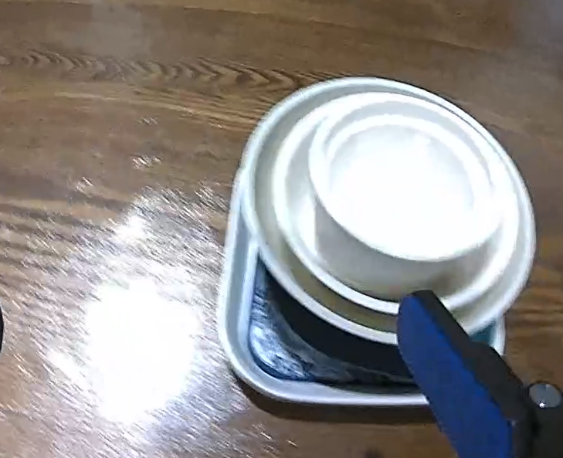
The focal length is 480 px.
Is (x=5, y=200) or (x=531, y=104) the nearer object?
(x=5, y=200)

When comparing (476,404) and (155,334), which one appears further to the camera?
(155,334)

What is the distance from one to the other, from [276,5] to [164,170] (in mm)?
202

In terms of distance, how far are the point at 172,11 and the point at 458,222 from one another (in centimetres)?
30.3

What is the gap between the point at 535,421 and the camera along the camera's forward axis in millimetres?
71

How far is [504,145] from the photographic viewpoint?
33.4 cm

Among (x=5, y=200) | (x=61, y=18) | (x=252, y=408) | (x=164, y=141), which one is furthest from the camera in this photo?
(x=61, y=18)

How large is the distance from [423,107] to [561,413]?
17.5 cm

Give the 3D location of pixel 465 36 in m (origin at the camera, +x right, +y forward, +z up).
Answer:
(0.180, 0.398, 0.173)

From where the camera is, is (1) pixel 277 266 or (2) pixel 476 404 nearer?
(2) pixel 476 404

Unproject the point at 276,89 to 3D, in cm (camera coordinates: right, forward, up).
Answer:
(-0.2, 33.1, 9.9)

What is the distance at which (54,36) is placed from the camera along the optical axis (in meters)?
0.336

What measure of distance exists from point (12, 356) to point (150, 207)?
0.387ft

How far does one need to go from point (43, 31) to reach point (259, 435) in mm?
351

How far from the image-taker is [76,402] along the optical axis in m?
0.210

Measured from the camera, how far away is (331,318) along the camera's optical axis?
0.178 m

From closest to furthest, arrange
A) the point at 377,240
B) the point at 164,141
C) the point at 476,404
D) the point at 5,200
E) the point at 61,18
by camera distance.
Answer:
the point at 476,404
the point at 377,240
the point at 5,200
the point at 164,141
the point at 61,18

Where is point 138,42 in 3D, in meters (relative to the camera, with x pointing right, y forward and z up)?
(-0.112, 0.342, 0.148)

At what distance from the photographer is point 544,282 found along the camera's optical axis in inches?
11.00

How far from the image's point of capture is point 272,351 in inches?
8.96

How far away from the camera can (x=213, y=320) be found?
9.58 inches

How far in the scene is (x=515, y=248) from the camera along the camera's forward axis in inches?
7.94

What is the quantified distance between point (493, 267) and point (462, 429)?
0.409 ft
